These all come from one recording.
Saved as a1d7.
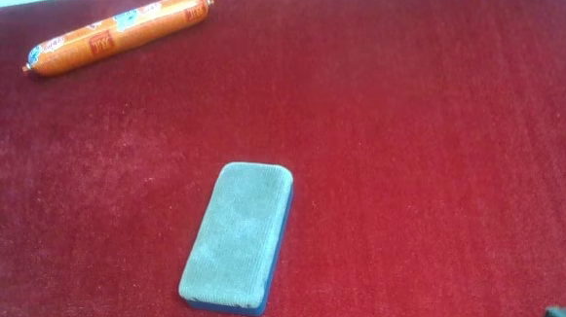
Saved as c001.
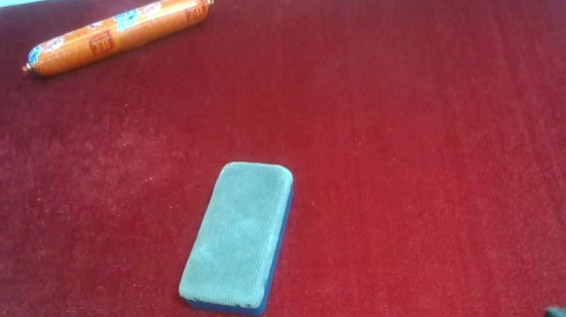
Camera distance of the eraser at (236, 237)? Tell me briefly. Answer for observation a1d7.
Close to 40.0 cm.
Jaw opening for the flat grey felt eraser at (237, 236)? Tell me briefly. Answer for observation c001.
Just about 5.6 cm.
